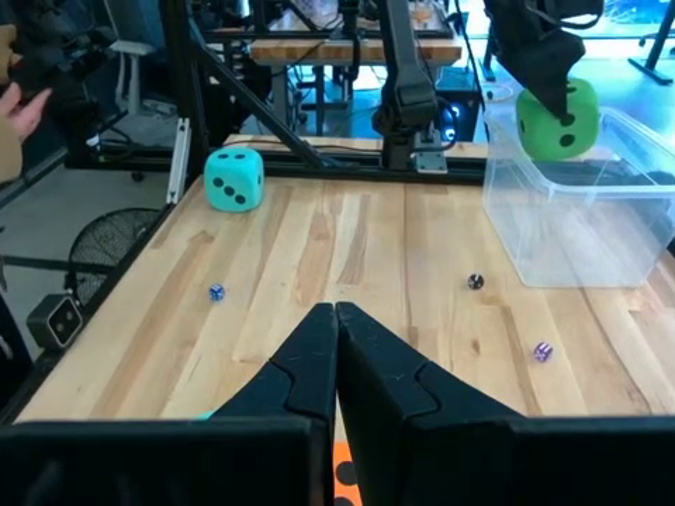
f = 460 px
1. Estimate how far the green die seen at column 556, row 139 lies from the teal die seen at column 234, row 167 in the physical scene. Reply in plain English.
That's roughly 0.437 m.
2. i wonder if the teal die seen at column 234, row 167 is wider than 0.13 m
No
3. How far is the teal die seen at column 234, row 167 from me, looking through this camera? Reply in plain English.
0.697 m or so.
